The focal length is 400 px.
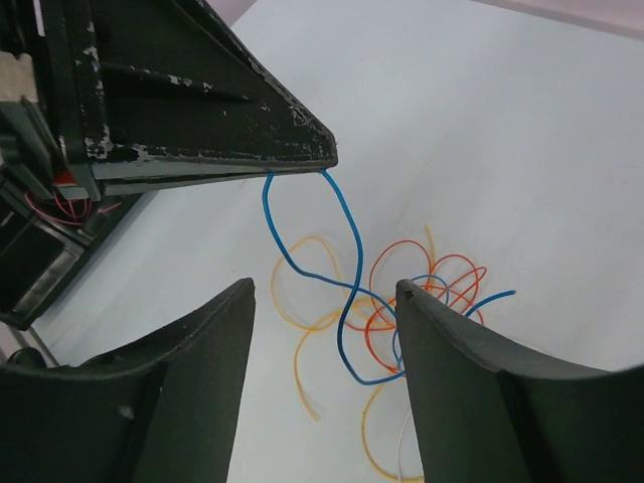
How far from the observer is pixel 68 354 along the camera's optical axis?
466 mm

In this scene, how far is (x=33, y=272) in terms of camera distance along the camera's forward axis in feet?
1.563

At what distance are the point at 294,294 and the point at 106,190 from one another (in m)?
0.307

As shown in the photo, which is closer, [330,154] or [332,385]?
[330,154]

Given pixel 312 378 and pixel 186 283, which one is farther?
pixel 186 283

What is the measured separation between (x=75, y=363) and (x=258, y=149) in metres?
0.462

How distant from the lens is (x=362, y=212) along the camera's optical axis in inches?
17.38

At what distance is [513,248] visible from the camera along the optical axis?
38.2 centimetres

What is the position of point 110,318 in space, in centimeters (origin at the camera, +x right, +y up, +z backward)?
(-26.2, -8.9, -47.2)

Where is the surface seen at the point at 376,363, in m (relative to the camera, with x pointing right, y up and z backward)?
(0.047, -0.112, -0.371)

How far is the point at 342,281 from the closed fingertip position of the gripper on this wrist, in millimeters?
266

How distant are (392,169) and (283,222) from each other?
14.1 cm

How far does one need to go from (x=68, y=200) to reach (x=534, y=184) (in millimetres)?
541

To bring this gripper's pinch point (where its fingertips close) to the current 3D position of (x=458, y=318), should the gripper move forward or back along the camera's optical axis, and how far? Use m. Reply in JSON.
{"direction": "back", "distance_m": 0.045}

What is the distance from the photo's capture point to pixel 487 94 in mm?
463

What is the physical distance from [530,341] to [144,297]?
1.377 ft

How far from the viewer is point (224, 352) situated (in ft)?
0.350

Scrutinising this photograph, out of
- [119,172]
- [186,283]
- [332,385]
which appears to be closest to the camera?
[119,172]

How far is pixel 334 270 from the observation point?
422 mm

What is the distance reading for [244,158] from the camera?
0.402 feet

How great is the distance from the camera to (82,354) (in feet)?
1.511

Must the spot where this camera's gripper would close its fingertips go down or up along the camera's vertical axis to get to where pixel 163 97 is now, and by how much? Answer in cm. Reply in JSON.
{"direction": "up", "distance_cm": 5.9}

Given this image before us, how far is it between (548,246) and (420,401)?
32.5 cm

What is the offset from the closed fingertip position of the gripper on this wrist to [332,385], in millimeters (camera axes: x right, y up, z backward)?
(7, -117, -223)

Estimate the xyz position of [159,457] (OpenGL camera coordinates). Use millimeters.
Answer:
(-30, -38, -70)

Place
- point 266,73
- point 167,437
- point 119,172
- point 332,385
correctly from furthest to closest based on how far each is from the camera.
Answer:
point 332,385, point 266,73, point 119,172, point 167,437
